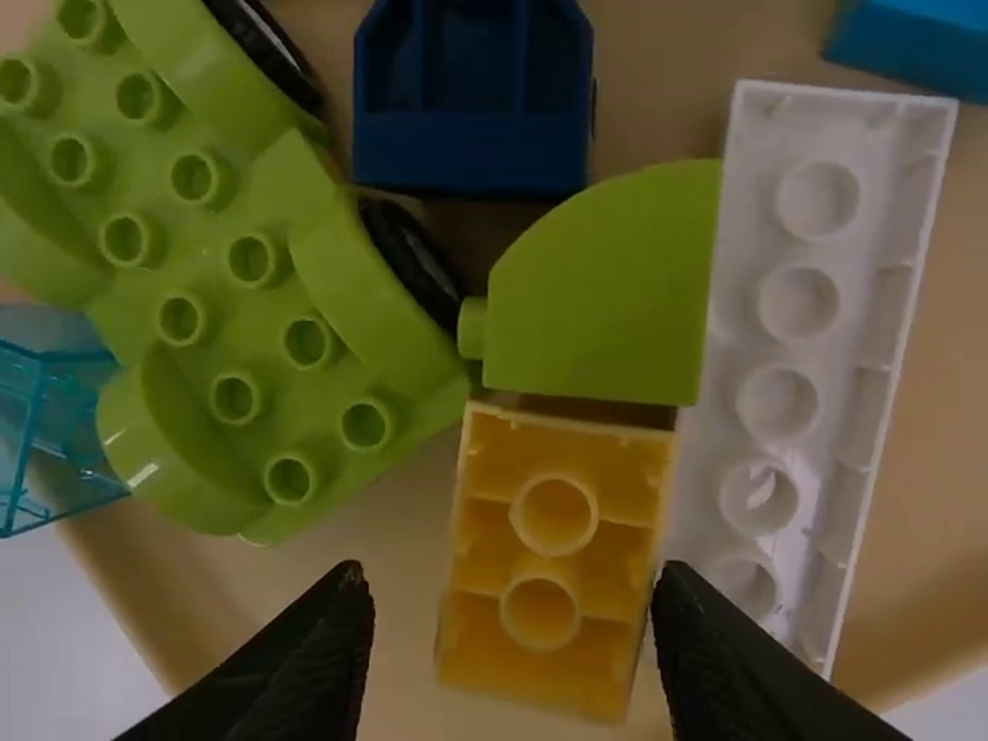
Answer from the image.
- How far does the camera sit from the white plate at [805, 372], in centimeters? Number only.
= 9.8
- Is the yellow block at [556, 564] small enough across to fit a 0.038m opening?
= yes
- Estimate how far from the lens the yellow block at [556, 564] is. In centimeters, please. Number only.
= 8.1
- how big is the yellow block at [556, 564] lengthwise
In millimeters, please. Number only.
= 39
